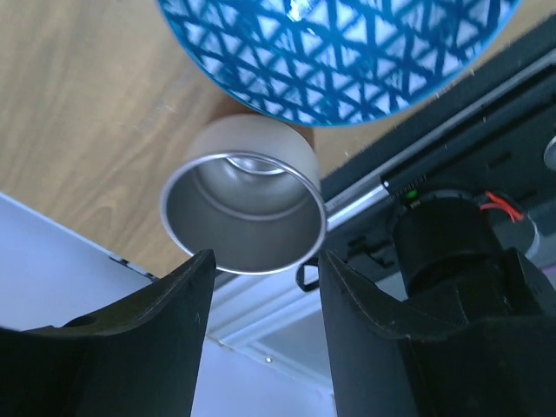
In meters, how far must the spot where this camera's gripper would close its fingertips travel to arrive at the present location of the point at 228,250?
0.05

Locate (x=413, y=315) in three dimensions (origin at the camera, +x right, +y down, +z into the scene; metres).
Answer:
(0.030, 0.023, 0.076)

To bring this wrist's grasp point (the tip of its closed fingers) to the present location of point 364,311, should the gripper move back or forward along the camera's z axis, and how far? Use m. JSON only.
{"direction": "back", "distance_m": 0.070}

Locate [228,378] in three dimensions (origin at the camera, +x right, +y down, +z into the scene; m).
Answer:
(-0.061, 0.196, 0.401)

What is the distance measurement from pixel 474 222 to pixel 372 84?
5.06 inches

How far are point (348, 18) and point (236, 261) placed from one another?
0.425ft

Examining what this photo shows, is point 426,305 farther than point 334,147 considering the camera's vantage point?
No

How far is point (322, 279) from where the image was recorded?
12.9cm

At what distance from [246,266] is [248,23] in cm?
11.7

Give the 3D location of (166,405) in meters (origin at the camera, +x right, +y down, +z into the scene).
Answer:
(-0.029, 0.048, 0.084)

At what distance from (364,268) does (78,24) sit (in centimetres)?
26.2

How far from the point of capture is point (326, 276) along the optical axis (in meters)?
0.12

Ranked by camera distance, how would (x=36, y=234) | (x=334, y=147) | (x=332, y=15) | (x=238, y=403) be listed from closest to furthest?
1. (x=332, y=15)
2. (x=334, y=147)
3. (x=36, y=234)
4. (x=238, y=403)

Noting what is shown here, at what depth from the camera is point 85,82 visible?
0.20m

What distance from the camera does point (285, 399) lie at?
0.45 m

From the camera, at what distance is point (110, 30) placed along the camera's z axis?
18.4 cm

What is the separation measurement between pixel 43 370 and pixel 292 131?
137 millimetres

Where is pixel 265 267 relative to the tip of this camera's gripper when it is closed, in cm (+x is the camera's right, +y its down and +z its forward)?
(-0.2, 1.1, 3.5)

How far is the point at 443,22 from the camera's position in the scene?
0.402 ft

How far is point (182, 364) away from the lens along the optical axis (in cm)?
9.7

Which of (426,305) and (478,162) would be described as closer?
(426,305)

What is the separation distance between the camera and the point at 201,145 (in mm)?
151

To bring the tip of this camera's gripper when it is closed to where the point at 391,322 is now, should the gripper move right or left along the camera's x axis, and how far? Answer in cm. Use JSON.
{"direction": "right", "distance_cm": 2.9}

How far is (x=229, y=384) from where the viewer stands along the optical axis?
0.40 meters

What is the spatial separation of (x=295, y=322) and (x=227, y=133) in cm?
27.2

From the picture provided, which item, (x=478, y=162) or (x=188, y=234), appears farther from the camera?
(x=478, y=162)

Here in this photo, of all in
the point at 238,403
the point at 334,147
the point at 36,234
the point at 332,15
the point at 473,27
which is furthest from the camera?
the point at 238,403
